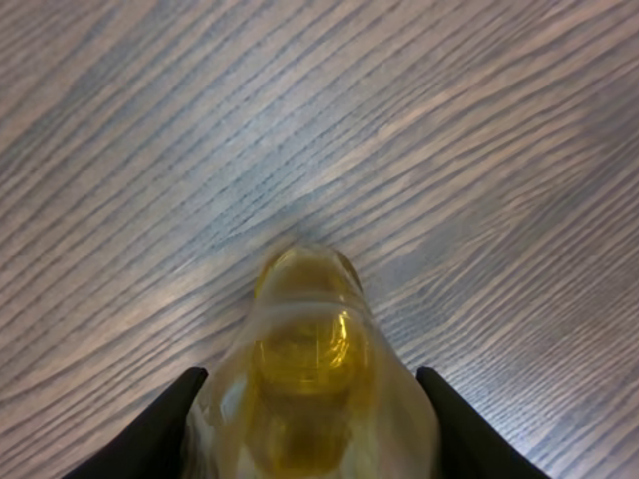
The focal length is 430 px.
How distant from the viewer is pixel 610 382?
0.215 meters

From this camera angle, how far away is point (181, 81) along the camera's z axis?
0.199 meters

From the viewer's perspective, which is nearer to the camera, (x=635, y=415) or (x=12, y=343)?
(x=12, y=343)

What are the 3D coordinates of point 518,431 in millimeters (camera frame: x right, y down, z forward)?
(96, 93, 212)

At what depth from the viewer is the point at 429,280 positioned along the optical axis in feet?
0.683

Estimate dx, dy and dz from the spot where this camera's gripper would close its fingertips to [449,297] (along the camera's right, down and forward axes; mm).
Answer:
(67, -6, 114)

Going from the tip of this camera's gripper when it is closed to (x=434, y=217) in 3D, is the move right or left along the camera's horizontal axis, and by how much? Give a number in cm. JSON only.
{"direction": "right", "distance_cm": 6.0}

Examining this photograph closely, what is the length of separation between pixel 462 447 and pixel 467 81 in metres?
0.186

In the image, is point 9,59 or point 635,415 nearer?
point 9,59

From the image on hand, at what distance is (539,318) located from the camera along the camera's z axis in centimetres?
21.2

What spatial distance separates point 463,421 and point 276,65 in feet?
0.585

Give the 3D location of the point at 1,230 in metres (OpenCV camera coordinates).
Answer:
(-0.149, -0.004, 0.194)

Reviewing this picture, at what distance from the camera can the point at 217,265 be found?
20.1 centimetres

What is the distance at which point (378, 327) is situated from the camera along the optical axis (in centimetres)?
20.2

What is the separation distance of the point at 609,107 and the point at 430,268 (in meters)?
0.116

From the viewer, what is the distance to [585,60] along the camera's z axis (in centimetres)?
21.2

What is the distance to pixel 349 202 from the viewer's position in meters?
0.205

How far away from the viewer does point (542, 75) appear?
0.211 meters

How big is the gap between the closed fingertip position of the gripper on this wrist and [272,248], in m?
0.113

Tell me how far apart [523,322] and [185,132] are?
0.605ft

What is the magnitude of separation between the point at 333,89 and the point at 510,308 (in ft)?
0.439

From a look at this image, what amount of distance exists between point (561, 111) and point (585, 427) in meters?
0.153

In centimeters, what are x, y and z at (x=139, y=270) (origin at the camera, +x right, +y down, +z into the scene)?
(-8.5, 1.5, 19.9)

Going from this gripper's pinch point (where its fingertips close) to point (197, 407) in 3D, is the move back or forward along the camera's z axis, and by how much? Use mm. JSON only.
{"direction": "back", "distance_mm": 23}
